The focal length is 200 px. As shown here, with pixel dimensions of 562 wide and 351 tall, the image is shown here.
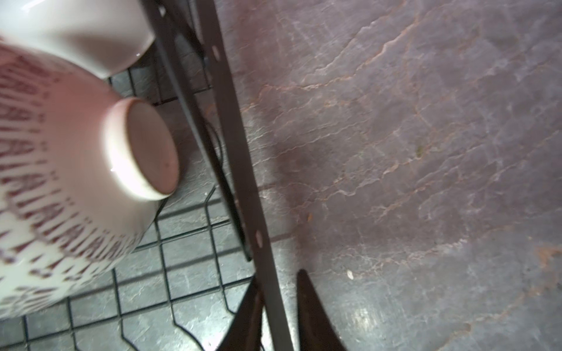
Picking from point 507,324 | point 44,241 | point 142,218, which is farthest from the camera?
point 507,324

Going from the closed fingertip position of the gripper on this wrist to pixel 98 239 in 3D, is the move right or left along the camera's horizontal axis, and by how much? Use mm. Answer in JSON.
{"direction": "left", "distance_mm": 72}

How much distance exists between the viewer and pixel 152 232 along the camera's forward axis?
156 mm

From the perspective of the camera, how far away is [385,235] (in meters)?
0.141

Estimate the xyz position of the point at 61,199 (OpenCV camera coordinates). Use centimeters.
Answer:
(-7.5, 0.9, 6.8)

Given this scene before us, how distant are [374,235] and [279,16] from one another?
18.2 centimetres

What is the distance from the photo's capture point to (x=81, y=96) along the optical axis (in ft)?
0.262

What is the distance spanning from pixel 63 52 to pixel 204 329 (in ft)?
0.619

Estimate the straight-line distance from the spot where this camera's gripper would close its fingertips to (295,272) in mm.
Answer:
55

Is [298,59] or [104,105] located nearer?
[104,105]

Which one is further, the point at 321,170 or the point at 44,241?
the point at 321,170

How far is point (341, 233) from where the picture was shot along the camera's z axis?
0.473ft

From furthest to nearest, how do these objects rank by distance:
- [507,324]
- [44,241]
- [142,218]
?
[507,324], [142,218], [44,241]

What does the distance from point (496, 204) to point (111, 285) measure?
0.952 feet

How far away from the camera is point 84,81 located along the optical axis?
86 millimetres

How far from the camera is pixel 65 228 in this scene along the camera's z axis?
0.230 feet

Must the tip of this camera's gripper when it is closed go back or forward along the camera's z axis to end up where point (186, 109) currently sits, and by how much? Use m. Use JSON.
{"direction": "back", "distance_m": 0.025}

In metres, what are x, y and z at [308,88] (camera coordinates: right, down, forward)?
(0.025, -0.061, 0.158)

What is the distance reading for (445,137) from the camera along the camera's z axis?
145mm

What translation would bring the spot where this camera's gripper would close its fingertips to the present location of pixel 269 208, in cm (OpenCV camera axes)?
(-0.5, -2.3, 5.6)

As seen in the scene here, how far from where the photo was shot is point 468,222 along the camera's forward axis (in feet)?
0.450

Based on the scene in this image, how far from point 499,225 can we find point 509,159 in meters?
0.044

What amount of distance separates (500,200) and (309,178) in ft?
0.433

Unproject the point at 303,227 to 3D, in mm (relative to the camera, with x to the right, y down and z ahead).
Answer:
(19, 40, 147)

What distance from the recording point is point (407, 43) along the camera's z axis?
0.508 ft

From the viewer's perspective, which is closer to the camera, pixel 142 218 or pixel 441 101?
pixel 142 218

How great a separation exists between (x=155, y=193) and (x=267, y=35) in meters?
0.147
